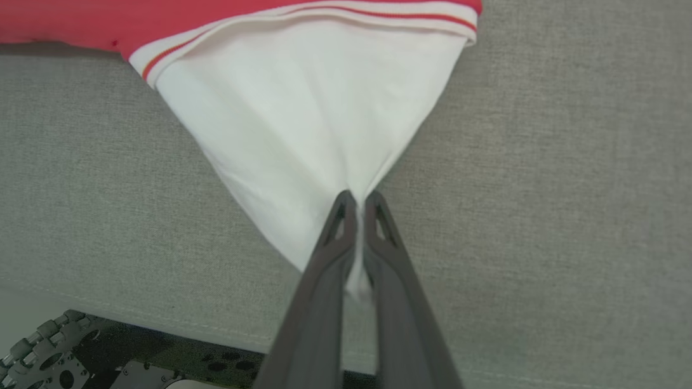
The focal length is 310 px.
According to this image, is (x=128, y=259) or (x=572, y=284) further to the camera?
(x=128, y=259)

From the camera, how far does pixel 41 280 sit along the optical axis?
0.640ft

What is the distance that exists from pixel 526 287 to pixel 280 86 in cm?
15.1

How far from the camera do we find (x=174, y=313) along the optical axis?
0.18 m

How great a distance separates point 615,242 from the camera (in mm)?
140

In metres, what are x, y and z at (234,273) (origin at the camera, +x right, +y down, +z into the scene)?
(-0.060, 0.042, 0.173)

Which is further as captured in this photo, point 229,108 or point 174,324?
point 174,324

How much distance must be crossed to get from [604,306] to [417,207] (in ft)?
0.33

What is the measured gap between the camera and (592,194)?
14.1 centimetres

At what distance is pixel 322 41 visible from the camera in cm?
14.0

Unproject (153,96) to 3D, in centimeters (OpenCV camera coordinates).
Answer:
(-11.0, -5.6, 17.9)

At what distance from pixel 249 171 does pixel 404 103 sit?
0.232 feet

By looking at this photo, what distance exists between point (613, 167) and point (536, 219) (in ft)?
0.15

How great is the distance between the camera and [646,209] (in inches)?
5.39

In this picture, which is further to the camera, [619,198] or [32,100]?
[32,100]

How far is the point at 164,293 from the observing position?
0.18 meters

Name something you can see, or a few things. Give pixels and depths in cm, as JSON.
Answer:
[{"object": "white sleeve", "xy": [300, 116], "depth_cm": 13.5}]

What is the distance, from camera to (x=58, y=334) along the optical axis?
0.19 meters
